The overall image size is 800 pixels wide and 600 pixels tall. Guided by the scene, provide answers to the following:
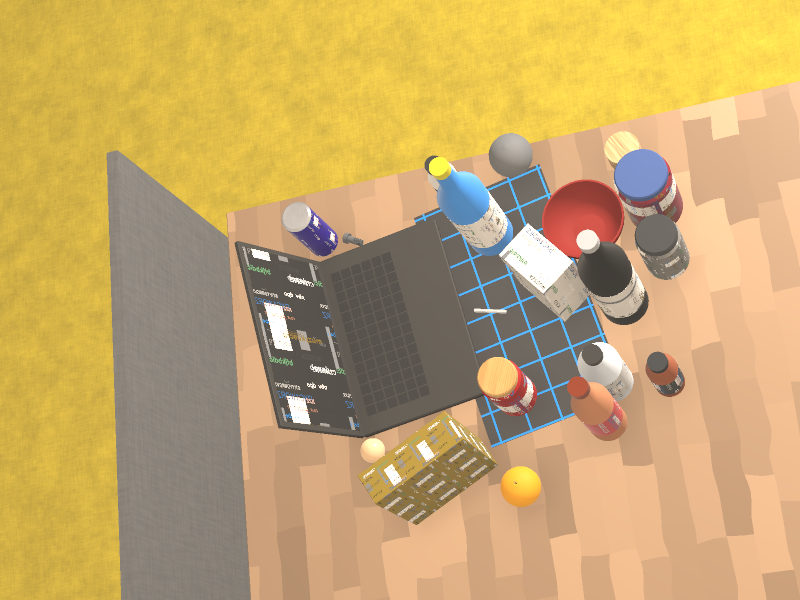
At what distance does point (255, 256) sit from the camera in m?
2.391

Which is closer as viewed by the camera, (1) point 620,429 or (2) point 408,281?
(1) point 620,429

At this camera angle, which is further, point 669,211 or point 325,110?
point 325,110

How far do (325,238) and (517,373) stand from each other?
0.450 meters

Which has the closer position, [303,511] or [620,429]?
[620,429]

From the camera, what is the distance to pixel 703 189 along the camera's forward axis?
7.733ft

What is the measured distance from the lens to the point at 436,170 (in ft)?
7.148

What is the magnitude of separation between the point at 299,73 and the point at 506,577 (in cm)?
184.3

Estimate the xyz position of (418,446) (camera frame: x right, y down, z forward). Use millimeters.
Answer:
(27, 216, 2168)

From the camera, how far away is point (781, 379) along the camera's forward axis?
2228mm

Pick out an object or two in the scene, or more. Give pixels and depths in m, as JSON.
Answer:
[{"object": "jar", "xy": [647, 186], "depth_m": 2.227}, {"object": "bottle", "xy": [471, 209], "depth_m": 2.263}]

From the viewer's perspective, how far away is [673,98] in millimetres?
3409

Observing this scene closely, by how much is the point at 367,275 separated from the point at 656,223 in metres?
0.518

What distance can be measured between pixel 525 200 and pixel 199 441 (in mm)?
677

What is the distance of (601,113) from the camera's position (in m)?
3.456

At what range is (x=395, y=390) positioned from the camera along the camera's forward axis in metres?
2.410

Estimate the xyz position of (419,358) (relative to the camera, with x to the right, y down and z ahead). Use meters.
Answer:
(0.032, 0.096, 2.412)

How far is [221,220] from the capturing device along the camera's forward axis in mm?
3701
